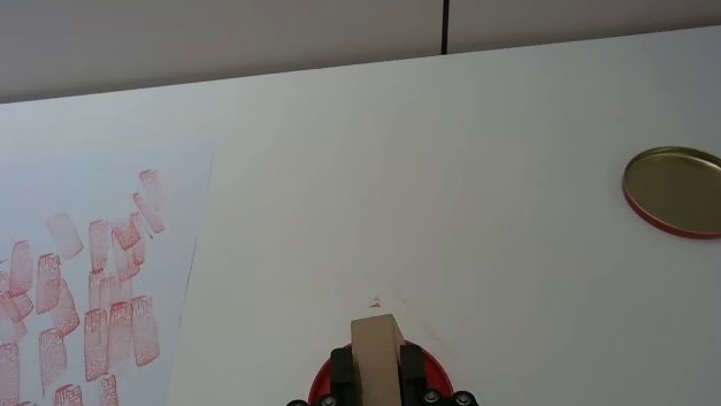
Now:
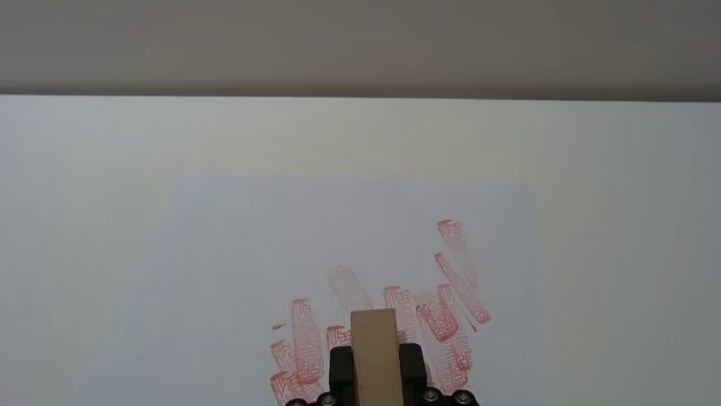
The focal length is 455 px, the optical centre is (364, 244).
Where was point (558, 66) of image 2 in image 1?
[236, 53]
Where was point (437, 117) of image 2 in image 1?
[155, 102]
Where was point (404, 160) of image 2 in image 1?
[124, 135]
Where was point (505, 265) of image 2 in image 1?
[185, 193]
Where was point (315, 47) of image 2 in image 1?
[47, 57]
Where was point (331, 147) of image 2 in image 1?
[69, 134]
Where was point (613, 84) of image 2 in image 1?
[282, 62]
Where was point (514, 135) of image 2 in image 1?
[209, 106]
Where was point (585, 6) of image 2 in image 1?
[230, 7]
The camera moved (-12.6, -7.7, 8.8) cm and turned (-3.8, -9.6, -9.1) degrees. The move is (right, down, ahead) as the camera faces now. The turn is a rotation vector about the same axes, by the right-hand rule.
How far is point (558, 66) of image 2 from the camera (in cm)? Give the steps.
Match in image 1: (236, 53)
Lens distortion: small
With the camera's turn undone = (236, 53) rotated by (3.8, 9.6, 9.1) degrees = (346, 10)
Shift in x = 346 - 558 = -212 px
Pixels from centre = 346 - 364 = -18 px
Depth = (focal length × move right - pixels from centre × move ahead) / shift = (455 × (-12.6) - (-18) × 8.8) / (-212) = (-5733 - (-158.4)) / (-212) = -5574.6 / (-212) = 26.3 cm
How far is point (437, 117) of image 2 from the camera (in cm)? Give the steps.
Match in image 1: (155, 102)
Lens distortion: small
With the camera's turn undone = (155, 102) rotated by (3.8, 9.6, 9.1) degrees = (263, 53)
Shift in x = 263 - 437 = -174 px
Pixels from centre = 263 - 364 = -101 px
Depth = (focal length × move right - pixels from centre × move ahead) / shift = (455 × (-12.6) - (-101) × 8.8) / (-174) = (-5733 - (-888.8)) / (-174) = -4844.2 / (-174) = 27.8 cm
